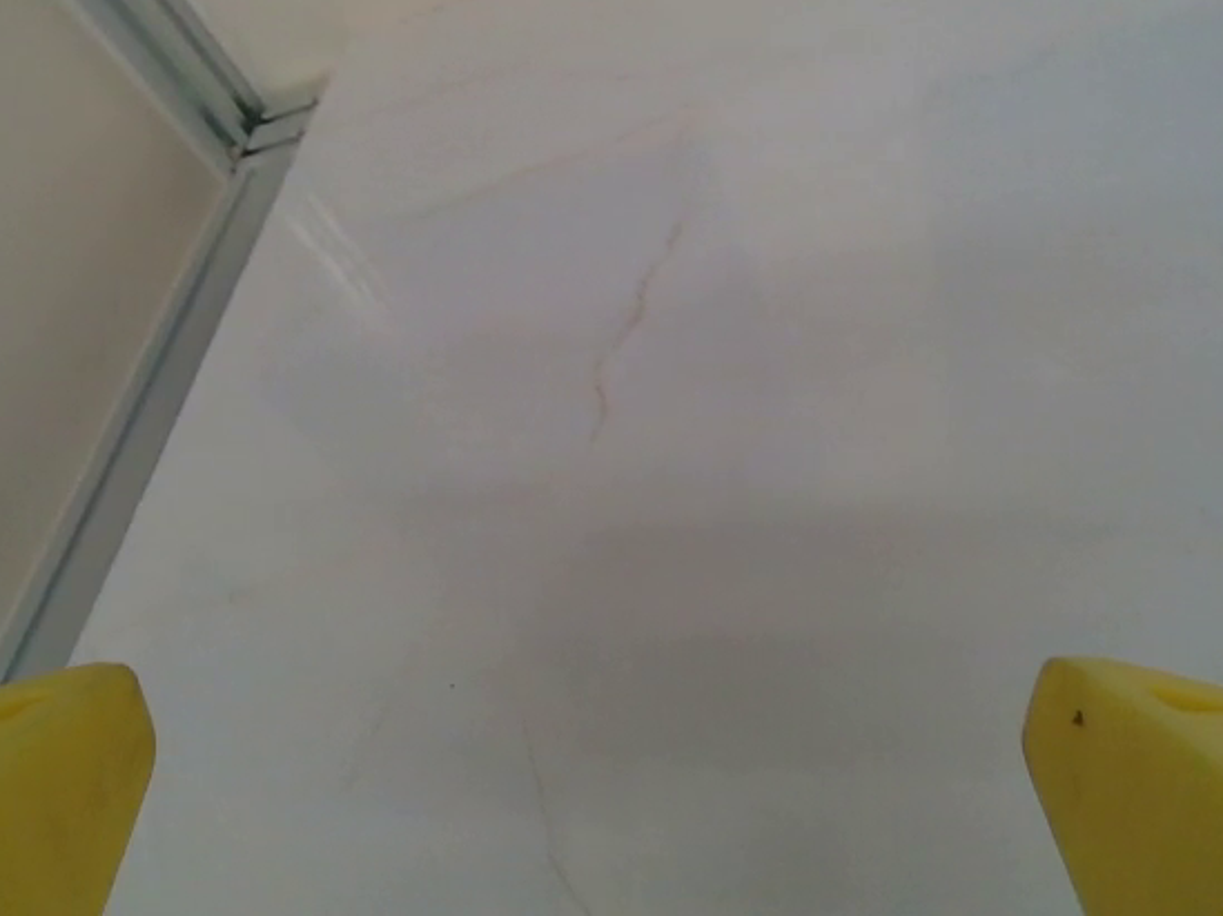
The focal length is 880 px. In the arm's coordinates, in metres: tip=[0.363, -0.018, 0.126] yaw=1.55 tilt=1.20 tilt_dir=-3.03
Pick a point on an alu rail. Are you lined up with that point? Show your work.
Alu rail: pixel (150, 384)
Spot straight below the gripper: (777, 910)
Offset right in the image ~ -0.260 m
Offset up in the image ~ 0.235 m
Image right, in the arm's axes = (cos(yaw), sin(yaw)) = (cos(1.55), sin(1.55)) = (0.021, 1.000)
Image up, in the arm's axes = (-sin(yaw), cos(yaw)) = (-1.000, 0.021)
Move = offset right * image right + offset up * image up = -0.260 * (0.021, 1.000) + 0.235 * (-1.000, 0.021) = (-0.240, -0.255) m
Goal = tip + move = (0.363, -0.018) + (-0.240, -0.255) = (0.123, -0.273) m
Distance to move = sqrt((-0.240)**2 + (-0.255)**2) = 0.350 m
Lined up (within 0.02 m)? 0.350 >= 0.02, so no
